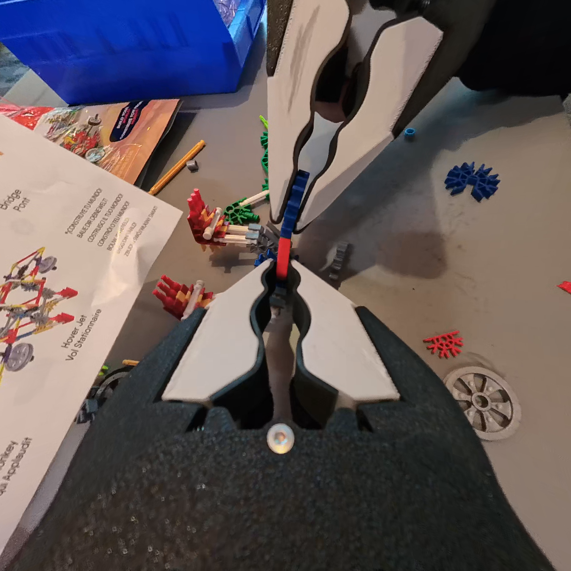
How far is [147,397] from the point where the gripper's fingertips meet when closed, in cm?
10.6

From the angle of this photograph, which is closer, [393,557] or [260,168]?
[393,557]

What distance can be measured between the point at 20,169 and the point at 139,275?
5.9 centimetres

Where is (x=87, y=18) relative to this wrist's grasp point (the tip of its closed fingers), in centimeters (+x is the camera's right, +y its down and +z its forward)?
(-20.5, -26.2, 9.7)

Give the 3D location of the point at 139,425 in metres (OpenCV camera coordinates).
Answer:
(-0.035, 0.033, 0.057)

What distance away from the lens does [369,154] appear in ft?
0.38

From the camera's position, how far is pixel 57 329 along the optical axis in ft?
0.30

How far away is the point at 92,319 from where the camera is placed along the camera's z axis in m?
0.10

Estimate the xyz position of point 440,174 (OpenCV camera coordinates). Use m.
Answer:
(0.137, -0.098, 0.211)

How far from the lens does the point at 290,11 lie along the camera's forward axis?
0.10 metres

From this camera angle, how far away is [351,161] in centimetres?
11.5

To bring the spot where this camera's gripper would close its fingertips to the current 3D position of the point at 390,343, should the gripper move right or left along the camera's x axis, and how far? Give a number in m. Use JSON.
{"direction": "right", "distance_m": 0.035}

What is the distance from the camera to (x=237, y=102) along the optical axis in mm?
296

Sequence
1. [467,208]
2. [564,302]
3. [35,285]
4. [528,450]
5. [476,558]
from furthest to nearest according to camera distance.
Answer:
[467,208], [564,302], [528,450], [35,285], [476,558]

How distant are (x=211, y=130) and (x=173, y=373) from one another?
303 mm

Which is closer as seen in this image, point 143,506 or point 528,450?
point 143,506

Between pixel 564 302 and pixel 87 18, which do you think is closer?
pixel 564 302

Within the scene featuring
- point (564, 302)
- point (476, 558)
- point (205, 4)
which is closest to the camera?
point (476, 558)

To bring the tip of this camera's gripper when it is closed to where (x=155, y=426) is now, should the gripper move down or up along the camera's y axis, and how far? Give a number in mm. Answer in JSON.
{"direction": "down", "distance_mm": 49}

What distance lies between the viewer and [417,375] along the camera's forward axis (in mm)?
69

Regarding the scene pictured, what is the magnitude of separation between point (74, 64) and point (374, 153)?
409mm

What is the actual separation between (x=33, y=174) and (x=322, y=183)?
0.404 ft

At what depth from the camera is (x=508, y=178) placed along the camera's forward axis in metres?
0.20

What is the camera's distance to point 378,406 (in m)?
0.06

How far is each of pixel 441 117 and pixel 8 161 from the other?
323mm

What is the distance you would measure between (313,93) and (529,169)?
21.0 cm

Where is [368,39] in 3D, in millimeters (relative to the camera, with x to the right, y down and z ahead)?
(41, -122, 119)
